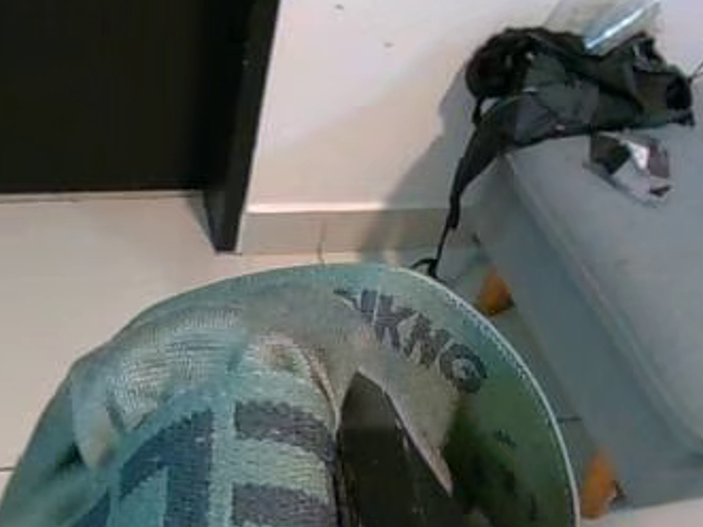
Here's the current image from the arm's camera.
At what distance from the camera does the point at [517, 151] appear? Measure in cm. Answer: 101.4
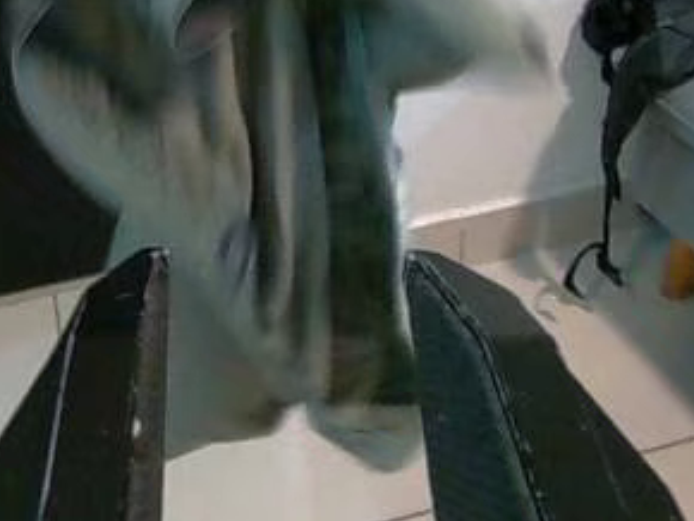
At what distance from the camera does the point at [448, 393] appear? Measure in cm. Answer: 9.6
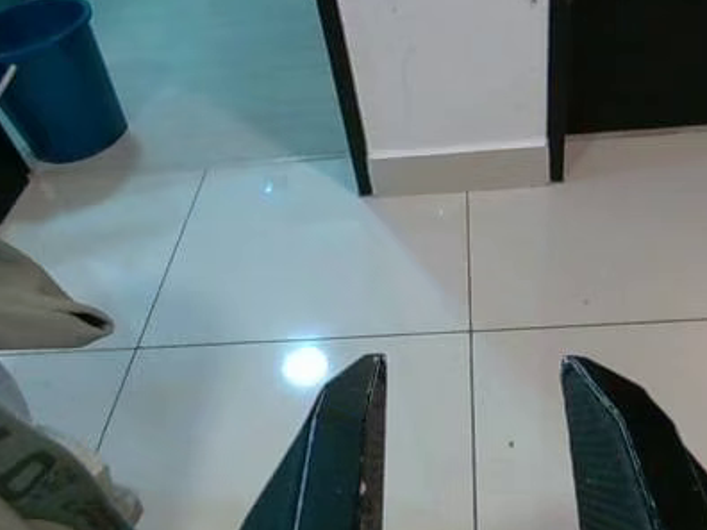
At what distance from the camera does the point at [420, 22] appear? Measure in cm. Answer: 107.0
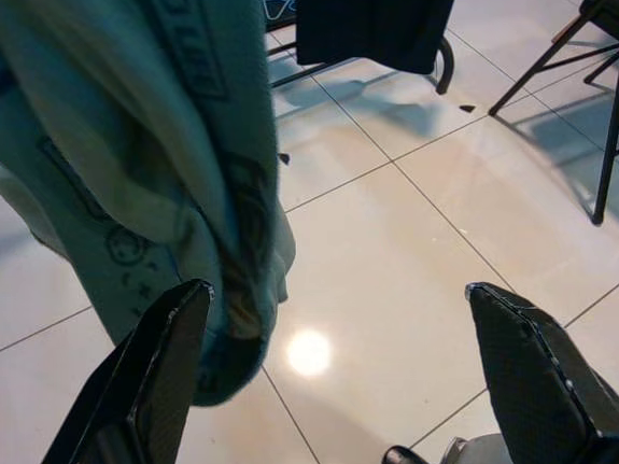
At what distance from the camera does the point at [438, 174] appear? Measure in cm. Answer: 106.2
